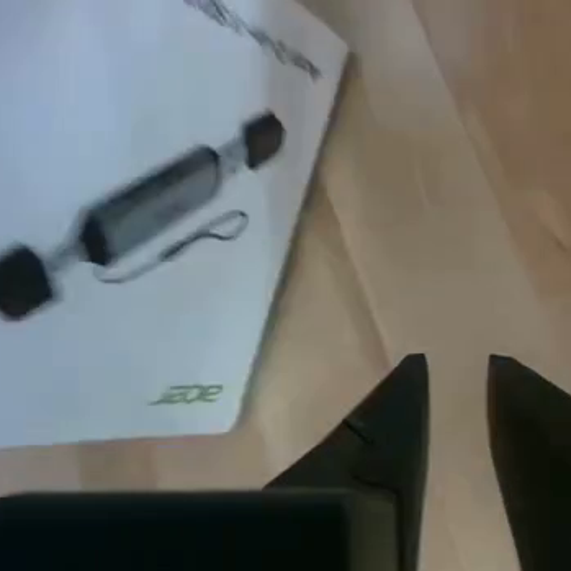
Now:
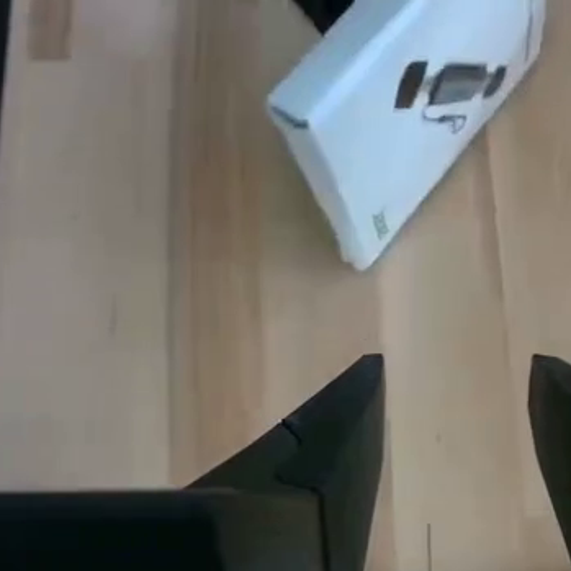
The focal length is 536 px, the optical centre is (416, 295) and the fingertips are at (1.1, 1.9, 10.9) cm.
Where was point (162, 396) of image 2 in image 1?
out of view
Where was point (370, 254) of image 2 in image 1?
[223, 417]
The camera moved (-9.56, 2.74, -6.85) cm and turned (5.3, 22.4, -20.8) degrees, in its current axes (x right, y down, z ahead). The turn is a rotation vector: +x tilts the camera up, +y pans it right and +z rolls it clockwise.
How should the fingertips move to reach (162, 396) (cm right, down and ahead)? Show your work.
Match in image 1: out of view, so can't triangulate
Depth by eye: about 16.1 cm
Right of the camera = (x - centre x) * depth / focal length = (162 - 416) * 16.1 / 536 = -7.6 cm
Down from the camera = (y - centre y) * depth / focal length = (396 - 295) * 16.1 / 536 = 3.0 cm
Offset = (right, down, depth) - fingertips = (-7.6, 3.0, 16.1) - (1.1, 1.9, 10.9) = (-8.7, 1.1, 5.2) cm
Is that point where the fingertips would close? no
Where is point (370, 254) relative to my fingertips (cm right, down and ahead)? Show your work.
Match in image 1: (223, 417)
Lens distortion: small
Without the rotation = (223, 417) rotated by (-5.3, -22.4, 20.8) degrees = (-131, 366)
Shift in x = -131 - 370 = -501 px
Pixels from centre = -131 - 416 = -547 px
Depth = (focal length * move right - pixels from centre * move ahead) / shift = (536 * (-9.56) - (-547) * (-6.85)) / (-501) = (-5124.16 - 3746.95) / (-501) = -8871.11 / (-501) = 17.7 cm
Right of the camera = (x - centre x) * depth / focal length = (370 - 416) * 17.7 / 536 = -1.5 cm
Down from the camera = (y - centre y) * depth / focal length = (254 - 295) * 17.7 / 536 = -1.4 cm
Offset = (right, down, depth) - fingertips = (-1.5, -1.4, 17.7) - (1.1, 1.9, 10.9) = (-2.6, -3.3, 6.8) cm
Is that point where the fingertips would close? no
